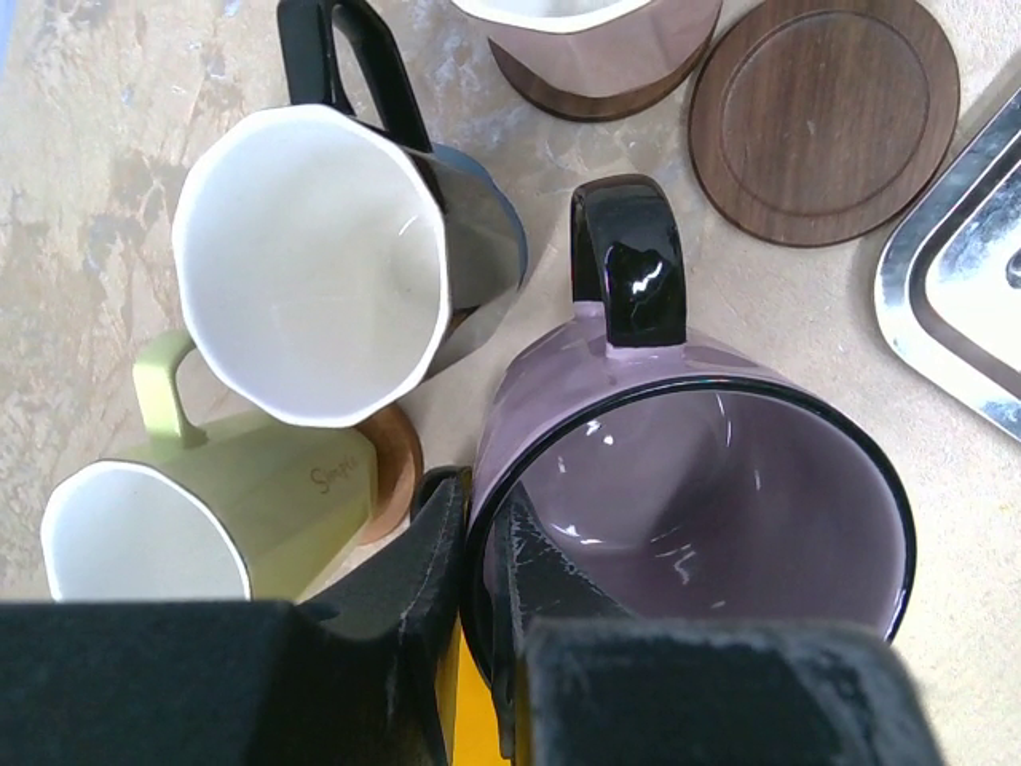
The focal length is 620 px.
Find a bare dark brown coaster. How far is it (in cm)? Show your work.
Location: (827, 99)
Edge pixels: (689, 123), (956, 123)
Apparent size = 956 - 689 = 267 px
Actual size ≈ 8.9 cm
Distance = focal length × actual size / apparent size = 620 × 8.9 / 267 = 20.7 cm
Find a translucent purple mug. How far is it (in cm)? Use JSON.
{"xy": [704, 490], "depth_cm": 18.9}
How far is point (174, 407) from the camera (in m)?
0.196
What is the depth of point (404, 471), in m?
0.294
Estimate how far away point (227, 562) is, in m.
0.228
